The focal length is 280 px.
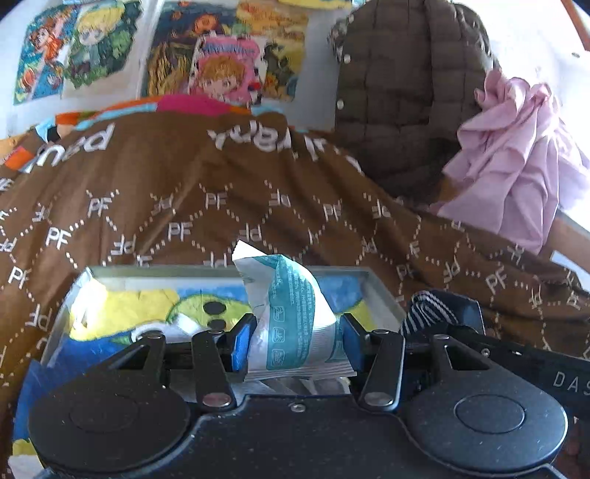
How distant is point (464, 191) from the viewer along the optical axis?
1.283 ft

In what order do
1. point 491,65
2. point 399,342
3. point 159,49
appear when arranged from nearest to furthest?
point 399,342 < point 491,65 < point 159,49

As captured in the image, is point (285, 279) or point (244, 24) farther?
point (244, 24)

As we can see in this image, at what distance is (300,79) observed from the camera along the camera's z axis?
820mm

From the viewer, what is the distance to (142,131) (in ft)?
1.266

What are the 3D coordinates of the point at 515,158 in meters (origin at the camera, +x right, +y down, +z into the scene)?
(0.348, -0.155, 0.321)

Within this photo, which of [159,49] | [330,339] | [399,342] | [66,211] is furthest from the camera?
[159,49]

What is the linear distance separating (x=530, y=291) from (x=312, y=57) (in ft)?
3.093

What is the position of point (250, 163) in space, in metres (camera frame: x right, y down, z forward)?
(-0.076, -0.144, 0.417)

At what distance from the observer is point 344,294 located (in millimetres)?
331

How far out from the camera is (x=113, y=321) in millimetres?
233

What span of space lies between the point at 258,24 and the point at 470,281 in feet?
3.102

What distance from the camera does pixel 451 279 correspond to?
0.340 metres

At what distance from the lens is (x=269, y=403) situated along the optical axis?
0.203ft

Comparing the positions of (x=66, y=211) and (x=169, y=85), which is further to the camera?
(x=169, y=85)

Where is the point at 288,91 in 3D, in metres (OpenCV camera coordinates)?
(-0.037, -0.560, 0.829)

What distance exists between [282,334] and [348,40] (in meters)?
0.770

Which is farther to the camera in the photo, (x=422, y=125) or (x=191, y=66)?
(x=191, y=66)

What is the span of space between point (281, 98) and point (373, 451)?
97.9cm

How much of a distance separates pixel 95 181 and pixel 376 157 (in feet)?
1.854

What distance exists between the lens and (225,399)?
5.9cm

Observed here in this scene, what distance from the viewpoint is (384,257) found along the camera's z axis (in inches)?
15.79

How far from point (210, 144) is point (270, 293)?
1.188 ft
